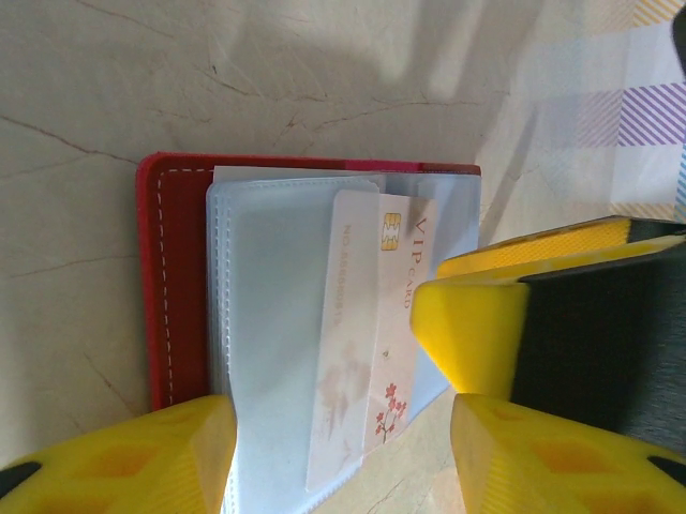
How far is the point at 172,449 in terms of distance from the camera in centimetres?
6.7

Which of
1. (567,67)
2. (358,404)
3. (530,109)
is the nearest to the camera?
(358,404)

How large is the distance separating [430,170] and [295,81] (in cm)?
7.8

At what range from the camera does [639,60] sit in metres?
0.636

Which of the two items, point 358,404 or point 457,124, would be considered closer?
point 358,404

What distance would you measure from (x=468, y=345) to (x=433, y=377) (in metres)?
0.081

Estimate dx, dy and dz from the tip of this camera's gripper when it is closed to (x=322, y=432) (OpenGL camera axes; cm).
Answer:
(-0.5, -1.3, -2.3)

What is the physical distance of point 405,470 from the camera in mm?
186

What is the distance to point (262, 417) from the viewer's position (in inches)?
3.85

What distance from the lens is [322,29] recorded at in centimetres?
11.5

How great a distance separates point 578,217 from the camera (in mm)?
434

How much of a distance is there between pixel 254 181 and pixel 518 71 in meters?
0.217

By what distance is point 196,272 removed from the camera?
0.283 ft

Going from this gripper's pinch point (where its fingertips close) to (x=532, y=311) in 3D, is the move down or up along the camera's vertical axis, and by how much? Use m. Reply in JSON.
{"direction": "up", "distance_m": 0.024}

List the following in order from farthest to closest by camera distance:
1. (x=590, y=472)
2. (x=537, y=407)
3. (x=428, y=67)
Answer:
(x=428, y=67), (x=537, y=407), (x=590, y=472)

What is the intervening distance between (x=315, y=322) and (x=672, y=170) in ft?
2.412

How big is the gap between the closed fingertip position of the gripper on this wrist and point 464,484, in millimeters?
29

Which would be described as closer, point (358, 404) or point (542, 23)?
point (358, 404)

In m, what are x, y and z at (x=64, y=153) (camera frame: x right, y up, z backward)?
(-0.046, 0.018, -0.071)

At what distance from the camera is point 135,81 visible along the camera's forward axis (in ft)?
0.258

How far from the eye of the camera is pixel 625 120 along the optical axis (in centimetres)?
65.2

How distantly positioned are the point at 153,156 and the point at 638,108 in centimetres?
78.0

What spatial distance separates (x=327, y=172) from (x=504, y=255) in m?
0.069

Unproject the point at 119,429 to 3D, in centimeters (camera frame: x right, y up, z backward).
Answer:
(-3.8, -3.0, -7.4)

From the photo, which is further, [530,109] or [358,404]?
[530,109]

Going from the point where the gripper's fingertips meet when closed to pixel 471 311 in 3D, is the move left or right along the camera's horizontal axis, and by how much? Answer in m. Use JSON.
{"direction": "right", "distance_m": 0.030}

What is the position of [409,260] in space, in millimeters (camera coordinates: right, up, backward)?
(24, -1, -139)
